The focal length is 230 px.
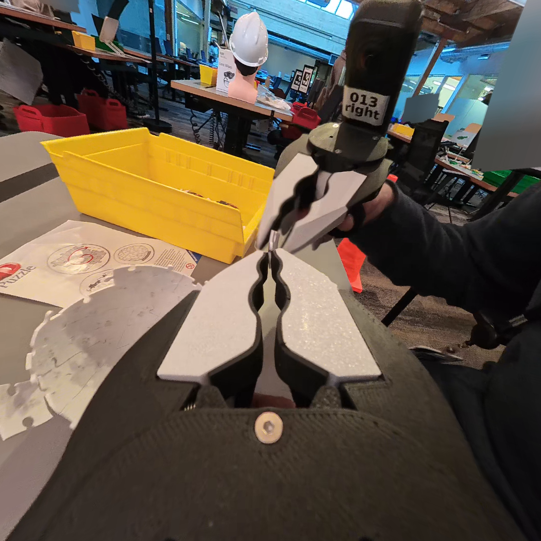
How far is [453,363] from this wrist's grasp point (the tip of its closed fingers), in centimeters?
37.8

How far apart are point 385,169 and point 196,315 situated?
193mm

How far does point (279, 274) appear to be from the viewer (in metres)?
0.104

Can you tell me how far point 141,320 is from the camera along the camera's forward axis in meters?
0.222

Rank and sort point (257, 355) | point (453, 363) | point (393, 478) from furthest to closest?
point (453, 363) → point (257, 355) → point (393, 478)

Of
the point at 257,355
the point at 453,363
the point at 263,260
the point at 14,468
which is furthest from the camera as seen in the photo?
the point at 453,363

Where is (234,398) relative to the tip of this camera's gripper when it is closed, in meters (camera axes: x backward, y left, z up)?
(-0.070, 0.034, -0.131)

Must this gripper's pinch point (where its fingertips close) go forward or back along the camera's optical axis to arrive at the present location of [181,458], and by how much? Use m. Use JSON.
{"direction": "back", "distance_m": 0.098}

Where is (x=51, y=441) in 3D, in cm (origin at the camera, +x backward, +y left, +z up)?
(-16.8, 16.2, -12.7)

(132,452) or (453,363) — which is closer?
(132,452)

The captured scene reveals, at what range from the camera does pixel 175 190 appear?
0.948 feet

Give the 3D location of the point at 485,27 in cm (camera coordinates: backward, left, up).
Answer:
(-474.9, -449.0, 508.5)

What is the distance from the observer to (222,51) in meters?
1.429

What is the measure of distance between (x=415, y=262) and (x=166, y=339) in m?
0.344

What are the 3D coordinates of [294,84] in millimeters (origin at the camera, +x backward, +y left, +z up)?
(-3523, -378, 2880)

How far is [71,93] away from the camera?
2.359m

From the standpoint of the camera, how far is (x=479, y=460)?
0.227 metres

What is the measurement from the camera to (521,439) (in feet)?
0.702

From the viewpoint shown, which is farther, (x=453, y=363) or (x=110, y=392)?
(x=453, y=363)

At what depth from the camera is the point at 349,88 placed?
0.618 ft

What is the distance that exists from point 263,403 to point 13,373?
218 mm

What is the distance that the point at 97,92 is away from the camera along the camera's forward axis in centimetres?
266.0

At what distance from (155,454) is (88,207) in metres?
0.427

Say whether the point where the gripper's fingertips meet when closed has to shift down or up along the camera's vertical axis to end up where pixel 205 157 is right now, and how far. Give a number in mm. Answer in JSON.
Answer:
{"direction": "up", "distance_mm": 219}

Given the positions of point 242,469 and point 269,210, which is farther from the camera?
point 269,210

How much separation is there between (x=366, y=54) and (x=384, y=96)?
33mm

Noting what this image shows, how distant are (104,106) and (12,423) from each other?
347.6 centimetres
